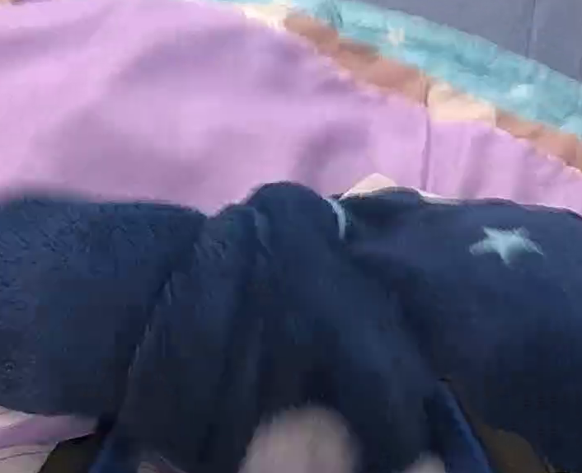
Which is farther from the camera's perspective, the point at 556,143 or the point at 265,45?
the point at 556,143

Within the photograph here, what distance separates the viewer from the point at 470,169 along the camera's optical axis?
36.8 cm

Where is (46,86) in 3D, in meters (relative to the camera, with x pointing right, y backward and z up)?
(-0.136, -0.251, 0.085)

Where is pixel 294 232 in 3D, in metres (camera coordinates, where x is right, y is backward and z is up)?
(0.001, -0.128, 0.001)

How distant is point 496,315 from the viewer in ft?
0.38

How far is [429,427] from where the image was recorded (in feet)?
0.35

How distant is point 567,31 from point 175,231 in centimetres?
55.2

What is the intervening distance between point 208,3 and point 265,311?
0.30m

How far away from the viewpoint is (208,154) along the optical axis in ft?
0.90

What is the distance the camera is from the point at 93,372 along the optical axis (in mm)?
111

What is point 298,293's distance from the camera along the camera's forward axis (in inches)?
4.57

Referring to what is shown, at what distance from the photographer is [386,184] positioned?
0.33 meters

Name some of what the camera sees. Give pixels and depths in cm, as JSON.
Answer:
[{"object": "purple flowered bedspread", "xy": [134, 104], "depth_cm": 26.3}, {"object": "garment", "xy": [506, 352], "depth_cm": 11.2}]

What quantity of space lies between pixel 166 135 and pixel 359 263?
174 mm

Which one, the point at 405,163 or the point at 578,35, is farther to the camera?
the point at 578,35

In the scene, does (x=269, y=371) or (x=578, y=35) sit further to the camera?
(x=578, y=35)

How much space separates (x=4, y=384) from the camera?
4.53 inches

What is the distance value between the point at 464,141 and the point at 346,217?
281 millimetres
